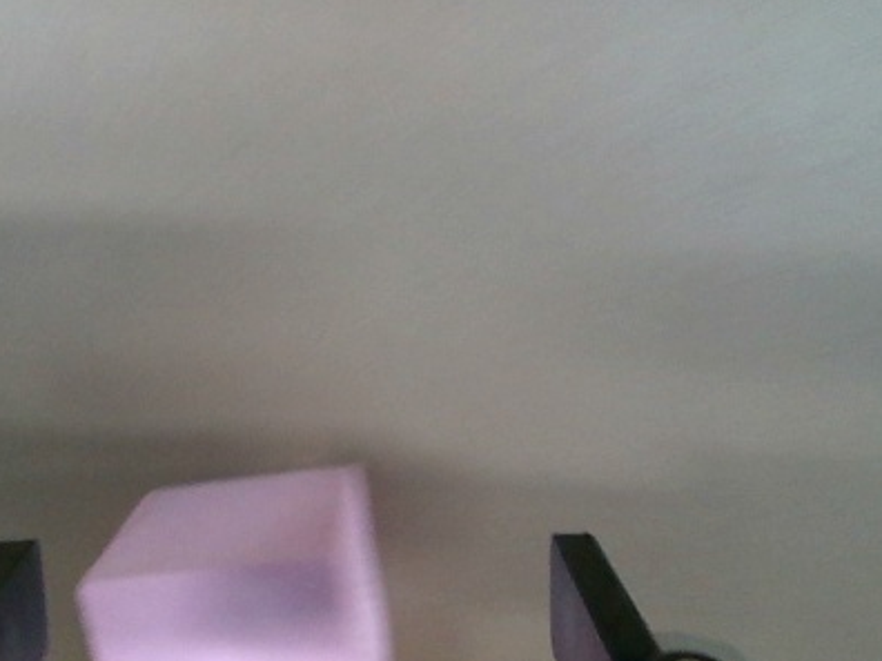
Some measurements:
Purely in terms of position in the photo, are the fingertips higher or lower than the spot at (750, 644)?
Higher.
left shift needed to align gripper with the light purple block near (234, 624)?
Yes.
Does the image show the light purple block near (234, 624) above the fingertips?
No.
